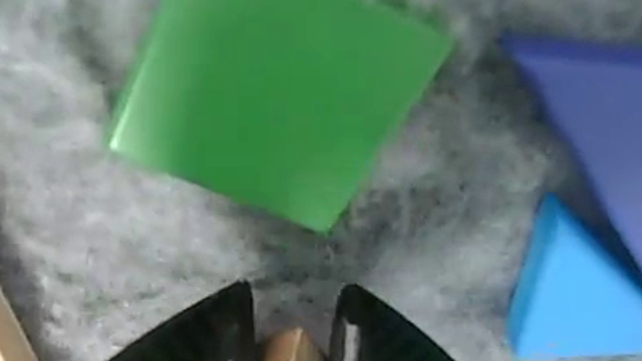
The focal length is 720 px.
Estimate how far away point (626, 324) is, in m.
0.130
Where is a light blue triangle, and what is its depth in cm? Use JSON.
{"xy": [575, 305], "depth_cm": 12.5}
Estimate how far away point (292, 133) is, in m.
0.100
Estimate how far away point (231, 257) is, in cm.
12.6
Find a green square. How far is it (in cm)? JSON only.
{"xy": [268, 87], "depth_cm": 9.5}
